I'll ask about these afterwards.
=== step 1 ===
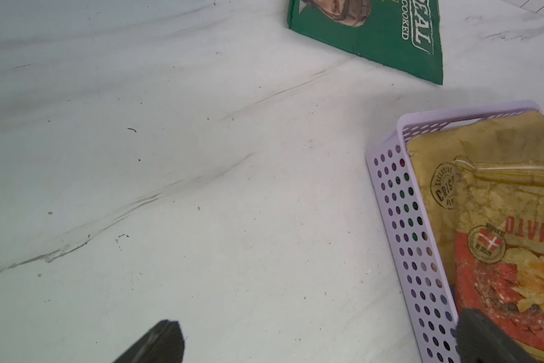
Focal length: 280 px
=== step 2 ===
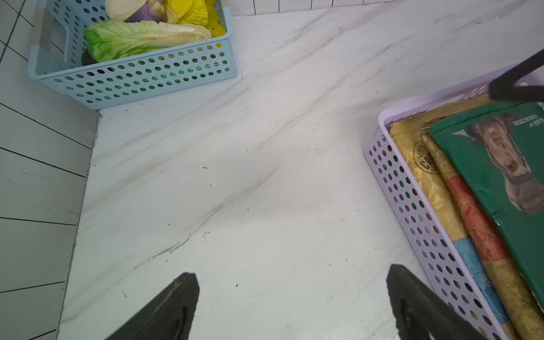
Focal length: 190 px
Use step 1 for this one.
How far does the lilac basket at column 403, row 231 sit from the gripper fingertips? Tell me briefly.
0.240 meters away.

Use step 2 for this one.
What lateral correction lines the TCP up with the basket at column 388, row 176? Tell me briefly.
Best guess: 0.153 meters right.

